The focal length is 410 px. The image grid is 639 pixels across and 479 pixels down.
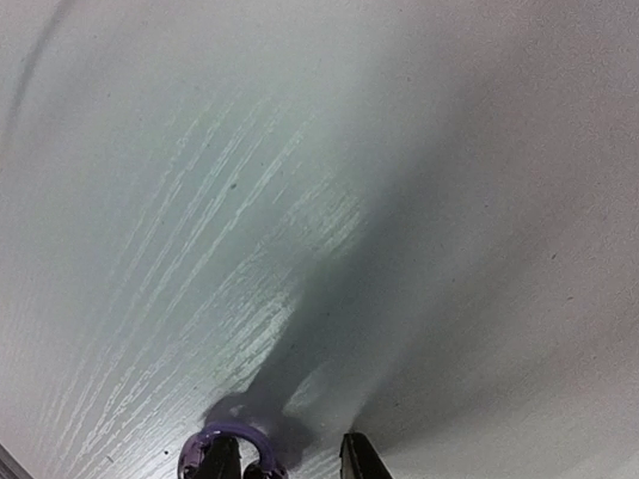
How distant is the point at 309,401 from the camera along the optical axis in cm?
9.2

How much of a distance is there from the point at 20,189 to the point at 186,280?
0.06 meters

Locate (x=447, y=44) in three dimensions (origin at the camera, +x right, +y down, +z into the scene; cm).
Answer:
(2.4, -3.6, 6.7)

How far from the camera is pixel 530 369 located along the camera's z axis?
80 millimetres

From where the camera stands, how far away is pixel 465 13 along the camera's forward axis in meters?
0.07

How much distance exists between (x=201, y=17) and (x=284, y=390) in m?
0.09

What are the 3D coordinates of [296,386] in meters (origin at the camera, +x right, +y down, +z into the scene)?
(-0.005, 0.034, 0.092)

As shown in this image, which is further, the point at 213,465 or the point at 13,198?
the point at 13,198

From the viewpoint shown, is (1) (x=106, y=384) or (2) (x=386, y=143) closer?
(2) (x=386, y=143)

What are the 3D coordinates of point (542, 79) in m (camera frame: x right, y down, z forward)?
(0.042, -0.030, 0.065)

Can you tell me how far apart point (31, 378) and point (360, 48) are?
145mm

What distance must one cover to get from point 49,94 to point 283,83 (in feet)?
0.21

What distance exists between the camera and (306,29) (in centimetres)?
7.1

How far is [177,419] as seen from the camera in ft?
0.34

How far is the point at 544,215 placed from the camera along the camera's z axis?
0.07 metres

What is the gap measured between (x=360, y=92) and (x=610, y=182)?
5.3 centimetres

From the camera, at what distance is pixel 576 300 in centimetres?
7.4

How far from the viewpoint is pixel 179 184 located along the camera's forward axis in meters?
0.08

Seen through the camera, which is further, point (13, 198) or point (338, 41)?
point (13, 198)

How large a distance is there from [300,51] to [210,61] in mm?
19

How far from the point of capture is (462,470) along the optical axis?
9.0cm
